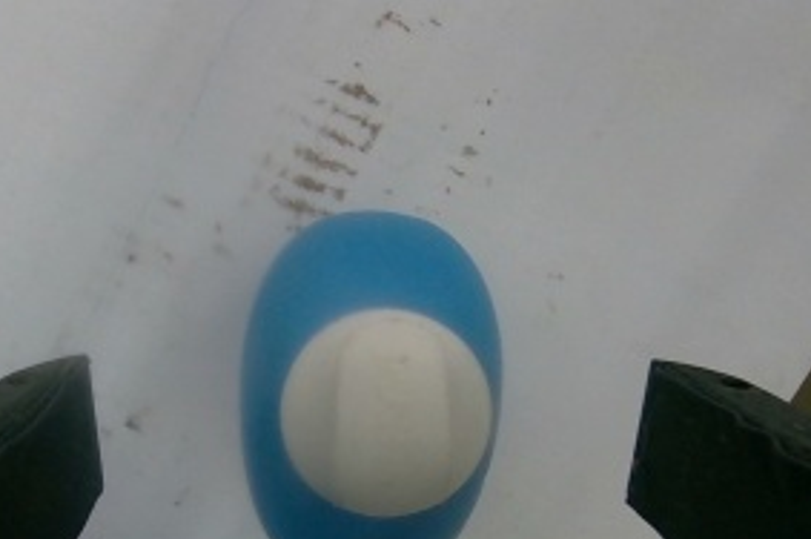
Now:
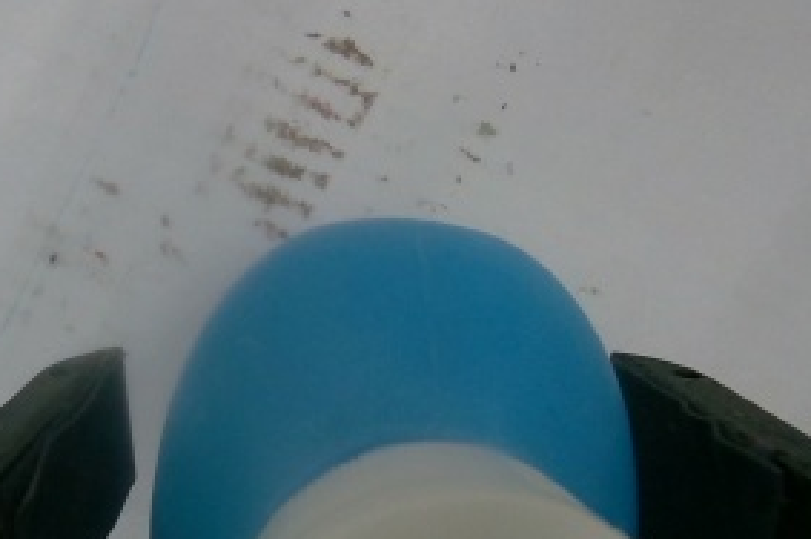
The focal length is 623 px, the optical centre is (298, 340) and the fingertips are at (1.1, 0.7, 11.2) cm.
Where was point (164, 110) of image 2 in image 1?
[217, 141]
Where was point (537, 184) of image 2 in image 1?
[511, 193]
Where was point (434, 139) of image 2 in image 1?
[427, 159]
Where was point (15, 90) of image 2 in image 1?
[103, 129]
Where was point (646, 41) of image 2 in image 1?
[597, 79]
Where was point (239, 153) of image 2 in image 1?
[275, 173]
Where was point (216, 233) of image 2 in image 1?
[257, 236]
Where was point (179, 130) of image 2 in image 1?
[228, 157]
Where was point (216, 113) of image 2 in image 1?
[256, 143]
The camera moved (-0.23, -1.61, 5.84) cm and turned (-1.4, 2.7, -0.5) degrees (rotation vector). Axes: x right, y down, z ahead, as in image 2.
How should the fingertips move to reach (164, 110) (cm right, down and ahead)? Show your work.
Same point in image 1: (217, 141)
Lens distortion: small
Corrected for the turn = (217, 141) rotated by (1.4, -2.7, 0.5) degrees = (188, 122)
Disparity in x = 188 - 164 = 24 px
Pixels from centre = 188 - 298 = -110 px
Depth = (focal length * move right - pixels from centre * move ahead) / disparity = (623 * (-0.23) - (-110) * 5.84) / 24 = (-143.29 - (-642.4)) / 24 = 499.11 / 24 = 20.8 cm
Right of the camera = (x - centre x) * depth / focal length = (164 - 298) * 20.8 / 623 = -4.5 cm
Down from the camera = (y - centre y) * depth / focal length = (110 - 340) * 20.8 / 623 = -7.7 cm
From the fingertips = (right, down, depth) - fingertips = (-4.5, -7.7, 20.8) - (1.1, 0.7, 11.2) = (-5.6, -8.4, 9.6) cm
Between the fingers? no
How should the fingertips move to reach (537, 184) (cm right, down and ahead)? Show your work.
Same point in image 1: (511, 193)
Lens distortion: small
Corrected for the turn = (511, 193) rotated by (1.4, -2.7, 0.5) degrees = (481, 181)
Disparity in x = 481 - 537 = -56 px
Pixels from centre = 481 - 298 = 183 px
Depth = (focal length * move right - pixels from centre * move ahead) / disparity = (623 * (-0.23) - 183 * 5.84) / (-56) = (-143.29 - 1068.72) / (-56) = -1212.01 / (-56) = 21.6 cm
Right of the camera = (x - centre x) * depth / focal length = (537 - 298) * 21.6 / 623 = 8.3 cm
Down from the camera = (y - centre y) * depth / focal length = (184 - 340) * 21.6 / 623 = -5.4 cm
From the fingertips = (right, down, depth) - fingertips = (8.3, -5.4, 21.6) - (1.1, 0.7, 11.2) = (7.2, -6.1, 10.4) cm
Between the fingers? no
